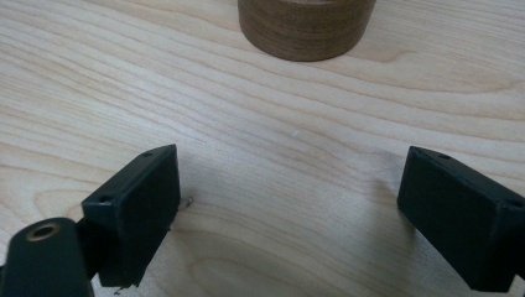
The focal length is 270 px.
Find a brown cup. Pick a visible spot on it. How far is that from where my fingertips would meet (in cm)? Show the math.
Where the fingertips would meet: at (283, 164), depth ≈ 11.2 cm
Brown cup: at (303, 30), depth ≈ 11.7 cm
Ahead = object depth - fingertip depth = 11.7 - 11.2 = 0.5 cm
Right of the fingertips ≈ 0.9 cm
Down from the fingertips ≈ -5.8 cm
Total distance = √(ahead² + right² + down²) = √(0.5² + 0.9² + (-5.8)²) = 5.9 cm
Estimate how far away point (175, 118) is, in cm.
11.9
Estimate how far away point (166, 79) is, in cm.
12.9
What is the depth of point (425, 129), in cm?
11.5
